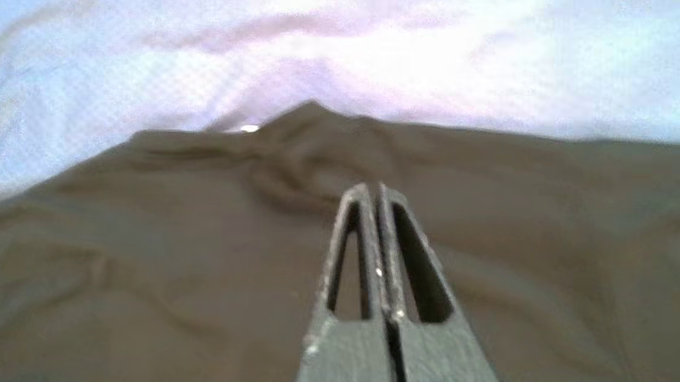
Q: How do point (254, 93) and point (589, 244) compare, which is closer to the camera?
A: point (589, 244)
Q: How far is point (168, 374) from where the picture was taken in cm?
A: 29.6 cm
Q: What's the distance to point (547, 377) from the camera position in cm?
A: 23.6 cm
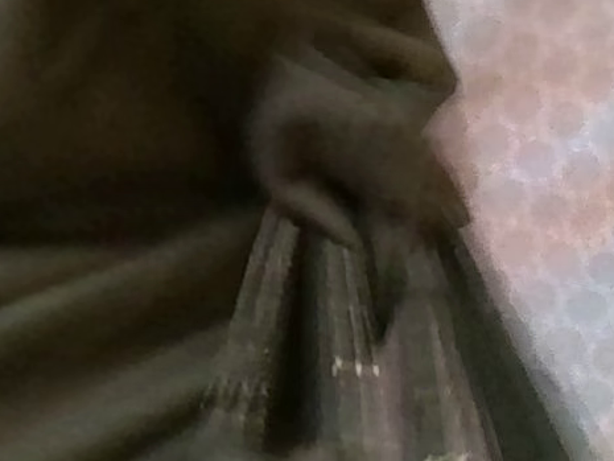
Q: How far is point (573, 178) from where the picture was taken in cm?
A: 14.1 cm
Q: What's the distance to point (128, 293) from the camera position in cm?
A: 12.9 cm
